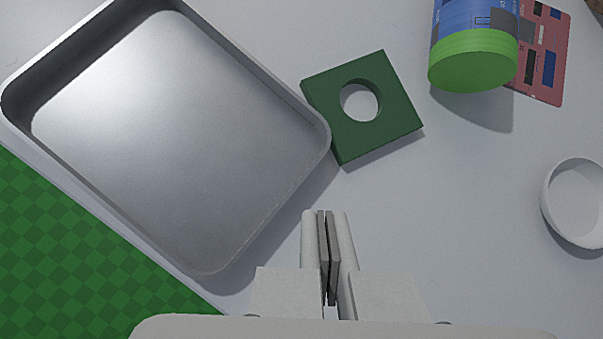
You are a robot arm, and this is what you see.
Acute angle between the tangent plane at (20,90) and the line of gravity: 0 deg
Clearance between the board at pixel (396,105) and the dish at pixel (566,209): 9.3 centimetres
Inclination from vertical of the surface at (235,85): 90 deg
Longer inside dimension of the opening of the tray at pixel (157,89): 14.6 centimetres
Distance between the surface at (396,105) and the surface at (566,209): 14.6 centimetres
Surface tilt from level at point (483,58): 90 deg
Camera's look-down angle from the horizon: 75 deg
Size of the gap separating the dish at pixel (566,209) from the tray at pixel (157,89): 15.3 centimetres
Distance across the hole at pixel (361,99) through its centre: 3.0 centimetres
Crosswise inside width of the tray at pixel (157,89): 11.1 centimetres
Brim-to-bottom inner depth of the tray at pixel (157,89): 1.5 centimetres
